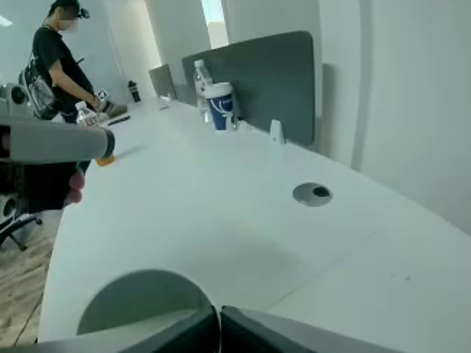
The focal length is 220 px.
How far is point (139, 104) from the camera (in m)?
1.705
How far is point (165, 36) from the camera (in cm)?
156.6
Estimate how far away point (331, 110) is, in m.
0.433
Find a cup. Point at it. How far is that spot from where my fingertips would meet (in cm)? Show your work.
Where the fingertips would meet: at (205, 306), depth ≈ 10.7 cm
Cup: at (218, 96), depth ≈ 59.6 cm
Ahead = object depth - fingertip depth = 59.6 - 10.7 = 48.9 cm
Right of the fingertips ≈ 0.6 cm
Down from the fingertips ≈ -36.8 cm
Straight-line distance = √(ahead² + right² + down²) = √(48.9² + 0.6² + (-36.8)²) = 61.2 cm
